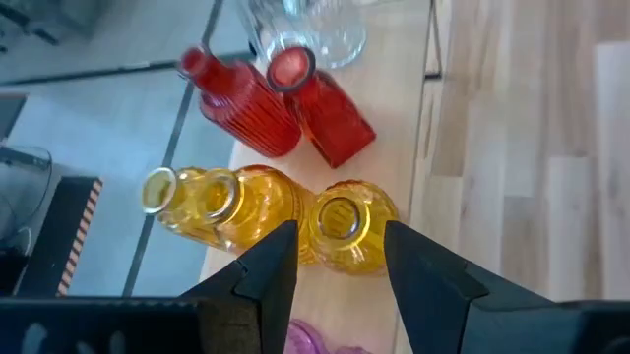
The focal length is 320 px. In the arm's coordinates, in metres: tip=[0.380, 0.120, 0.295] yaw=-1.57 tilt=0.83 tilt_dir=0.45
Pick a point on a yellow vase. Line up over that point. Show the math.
Yellow vase: at (352, 209)
Spot straight below the gripper: (440, 285)
Error right in the picture ≈ -0.020 m
Error up in the picture ≈ 0.029 m
Picture right, in the arm's axes = (cos(yaw), sin(yaw)) = (cos(-1.57), sin(-1.57)) = (0.001, -1.000)
Picture up, in the arm's axes = (-sin(yaw), cos(yaw)) = (1.000, 0.001)
Move = error right × picture right + error up × picture up = -0.020 × (0.001, -1.000) + 0.029 × (1.000, 0.001) = (0.029, 0.020) m
New position = tip + move = (0.380, 0.120) + (0.029, 0.020) = (0.409, 0.140) m
Distance to move = √(0.029² + 0.020²) = 0.035 m
Lined up to begin with (within 0.02 m)? 0.035 ≥ 0.02, so no
